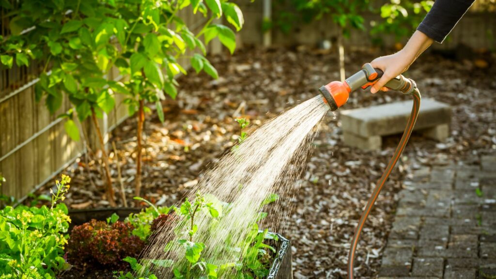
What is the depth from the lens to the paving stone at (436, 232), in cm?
388.9
